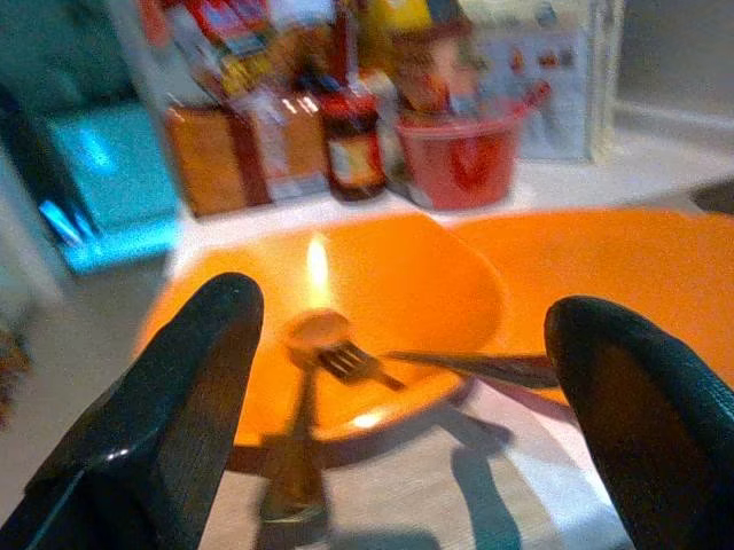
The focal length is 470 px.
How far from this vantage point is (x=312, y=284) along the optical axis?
0.30m

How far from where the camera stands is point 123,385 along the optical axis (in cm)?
6.4

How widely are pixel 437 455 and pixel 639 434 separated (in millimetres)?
154

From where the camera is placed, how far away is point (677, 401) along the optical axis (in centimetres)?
6.4

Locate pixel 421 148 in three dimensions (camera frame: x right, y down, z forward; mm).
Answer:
(45, -115, 416)

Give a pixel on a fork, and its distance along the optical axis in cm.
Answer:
(442, 360), 18.9 cm

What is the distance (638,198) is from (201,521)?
0.44m

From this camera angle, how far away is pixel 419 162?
428 mm

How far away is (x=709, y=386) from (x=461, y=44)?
16.15 inches

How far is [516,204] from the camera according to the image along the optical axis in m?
0.44

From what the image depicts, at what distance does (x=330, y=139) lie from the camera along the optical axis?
474mm

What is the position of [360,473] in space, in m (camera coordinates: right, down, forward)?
(-0.005, 0.089, 0.212)

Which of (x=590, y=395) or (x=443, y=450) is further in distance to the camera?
(x=443, y=450)

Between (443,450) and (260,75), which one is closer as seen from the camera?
(443,450)

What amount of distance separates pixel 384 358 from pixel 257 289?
0.17m

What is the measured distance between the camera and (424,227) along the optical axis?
0.29 metres

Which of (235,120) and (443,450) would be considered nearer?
(443,450)

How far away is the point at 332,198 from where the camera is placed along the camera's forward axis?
0.52 m
